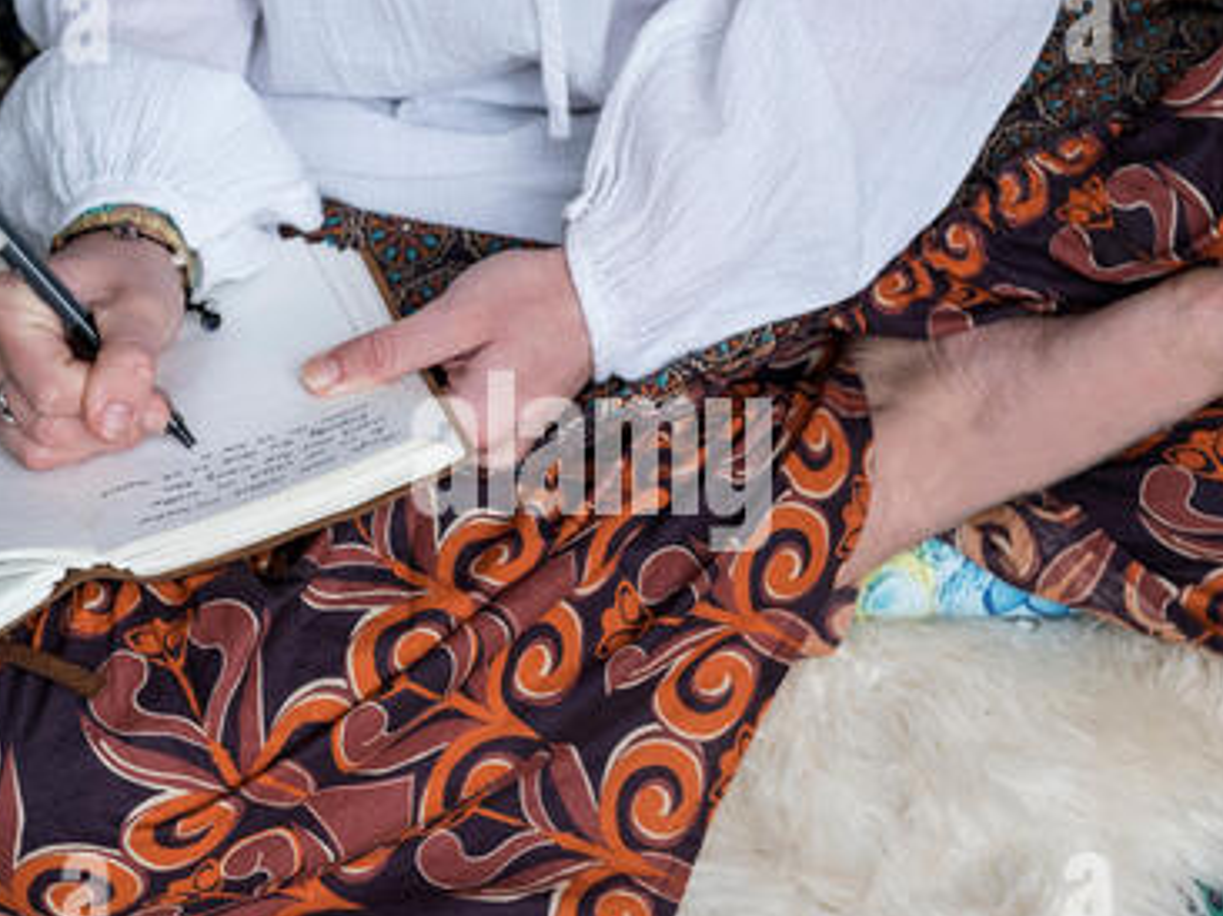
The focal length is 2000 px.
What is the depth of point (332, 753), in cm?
69.3
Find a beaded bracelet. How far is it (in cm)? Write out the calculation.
Pixel: (145, 232)
Edges: (91, 208), (218, 315)
Size in the image = sqrt((218 - 91)^2 + (315 - 208)^2) = 166 px
True size: about 5.9 cm
Distance from the camera = focal length * true size / size in the image = 2000 * 5.9 / 166 = 71.1 cm
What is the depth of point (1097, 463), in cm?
77.9
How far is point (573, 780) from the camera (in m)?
0.706
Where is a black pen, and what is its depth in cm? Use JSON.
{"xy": [21, 259], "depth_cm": 65.4}
